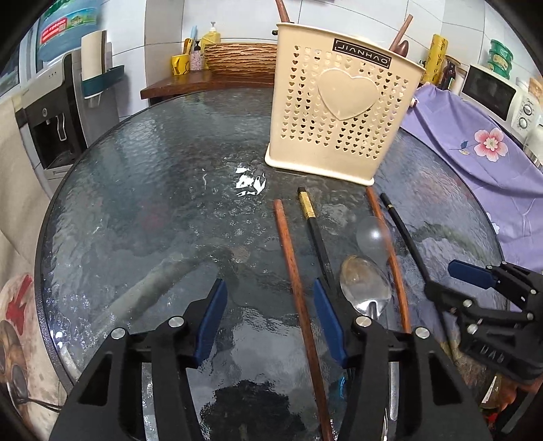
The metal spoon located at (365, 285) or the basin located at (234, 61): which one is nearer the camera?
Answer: The metal spoon, it seems.
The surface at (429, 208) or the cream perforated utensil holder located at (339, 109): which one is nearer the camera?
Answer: The cream perforated utensil holder located at (339, 109), it seems.
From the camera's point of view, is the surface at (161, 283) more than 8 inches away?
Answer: No
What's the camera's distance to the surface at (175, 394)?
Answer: Approximately 40 millimetres.
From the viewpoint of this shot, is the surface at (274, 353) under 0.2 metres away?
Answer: Yes
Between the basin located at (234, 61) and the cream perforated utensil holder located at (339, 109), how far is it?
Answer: About 612 millimetres, straight-line.
